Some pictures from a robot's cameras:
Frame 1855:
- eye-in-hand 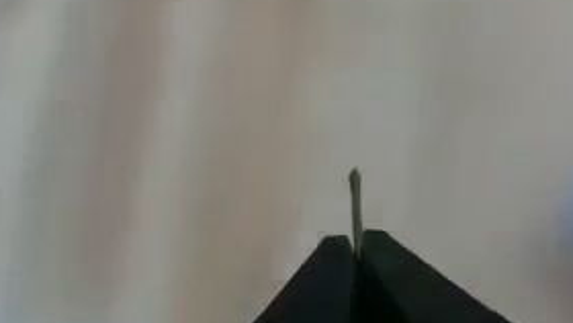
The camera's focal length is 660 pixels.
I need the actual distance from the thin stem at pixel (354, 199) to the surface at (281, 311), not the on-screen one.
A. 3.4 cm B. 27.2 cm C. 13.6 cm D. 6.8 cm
C

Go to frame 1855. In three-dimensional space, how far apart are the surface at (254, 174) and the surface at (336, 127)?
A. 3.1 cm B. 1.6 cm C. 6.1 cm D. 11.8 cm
A

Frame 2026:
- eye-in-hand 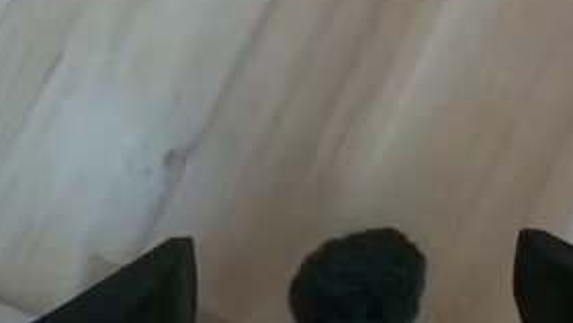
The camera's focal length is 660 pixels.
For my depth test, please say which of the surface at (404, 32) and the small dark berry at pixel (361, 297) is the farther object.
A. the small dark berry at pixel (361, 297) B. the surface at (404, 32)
B

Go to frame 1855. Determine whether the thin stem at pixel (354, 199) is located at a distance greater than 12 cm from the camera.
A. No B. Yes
B

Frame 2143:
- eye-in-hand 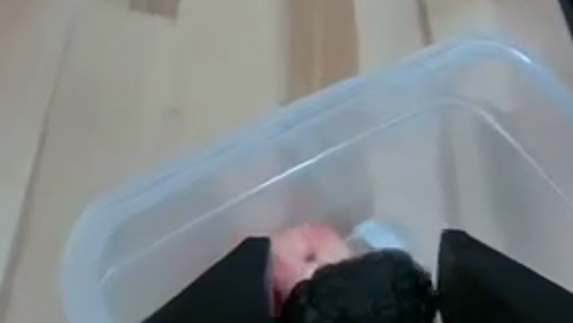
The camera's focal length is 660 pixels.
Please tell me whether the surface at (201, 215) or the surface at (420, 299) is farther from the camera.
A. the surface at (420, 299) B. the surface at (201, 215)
B

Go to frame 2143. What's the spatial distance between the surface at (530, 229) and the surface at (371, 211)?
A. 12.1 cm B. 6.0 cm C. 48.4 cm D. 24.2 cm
B

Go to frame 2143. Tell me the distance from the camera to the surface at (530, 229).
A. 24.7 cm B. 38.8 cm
A

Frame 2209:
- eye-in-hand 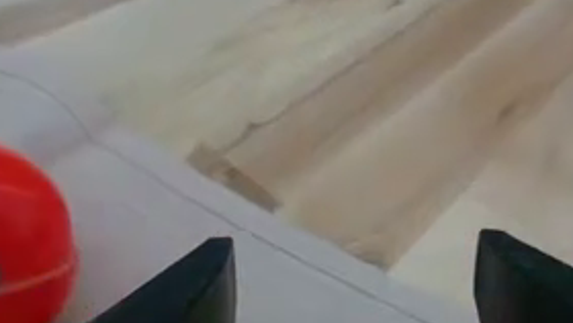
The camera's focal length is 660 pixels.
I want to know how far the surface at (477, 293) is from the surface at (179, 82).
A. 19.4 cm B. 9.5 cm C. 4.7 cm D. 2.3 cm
A

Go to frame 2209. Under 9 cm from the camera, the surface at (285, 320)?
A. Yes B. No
B

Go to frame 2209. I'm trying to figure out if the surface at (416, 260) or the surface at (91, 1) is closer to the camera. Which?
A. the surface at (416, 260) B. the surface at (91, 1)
A

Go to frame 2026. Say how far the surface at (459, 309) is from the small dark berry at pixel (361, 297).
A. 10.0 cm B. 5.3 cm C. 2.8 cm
C

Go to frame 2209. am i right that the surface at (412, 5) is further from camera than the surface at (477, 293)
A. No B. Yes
B

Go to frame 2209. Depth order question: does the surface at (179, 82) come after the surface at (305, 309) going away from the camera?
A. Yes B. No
A

